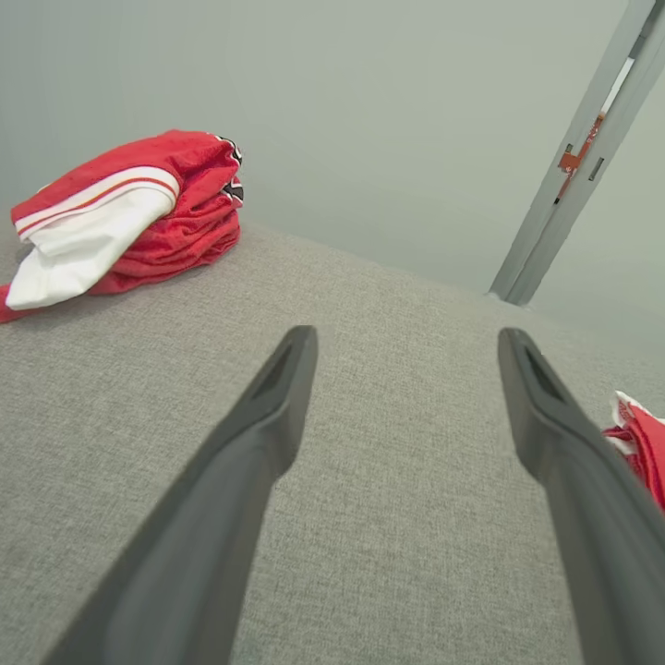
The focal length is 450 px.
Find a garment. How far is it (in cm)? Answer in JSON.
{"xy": [132, 220], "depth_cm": 27.3}
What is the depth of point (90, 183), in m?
0.29
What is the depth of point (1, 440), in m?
0.19
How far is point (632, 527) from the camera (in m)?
0.06
